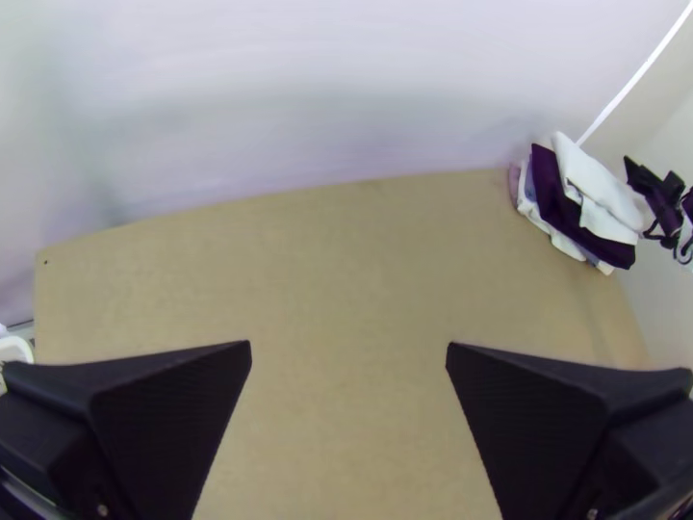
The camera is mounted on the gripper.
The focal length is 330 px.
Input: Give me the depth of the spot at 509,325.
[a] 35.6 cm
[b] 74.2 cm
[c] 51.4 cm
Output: c
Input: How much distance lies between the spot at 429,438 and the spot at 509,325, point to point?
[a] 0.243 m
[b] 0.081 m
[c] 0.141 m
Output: a
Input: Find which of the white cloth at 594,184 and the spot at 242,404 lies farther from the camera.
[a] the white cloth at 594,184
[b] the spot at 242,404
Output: a
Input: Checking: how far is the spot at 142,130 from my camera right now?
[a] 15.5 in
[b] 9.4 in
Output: a
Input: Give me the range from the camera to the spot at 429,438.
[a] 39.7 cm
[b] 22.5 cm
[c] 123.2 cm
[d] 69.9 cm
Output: a
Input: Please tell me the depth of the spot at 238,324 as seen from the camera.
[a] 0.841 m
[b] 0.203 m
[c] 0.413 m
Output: c
